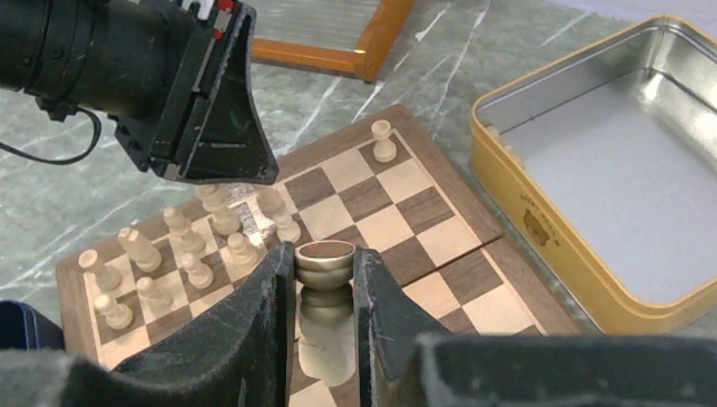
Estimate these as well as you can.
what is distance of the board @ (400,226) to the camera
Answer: 38.1 cm
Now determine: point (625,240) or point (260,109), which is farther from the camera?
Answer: Point (260,109)
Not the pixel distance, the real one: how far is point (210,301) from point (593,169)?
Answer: 28.7 cm
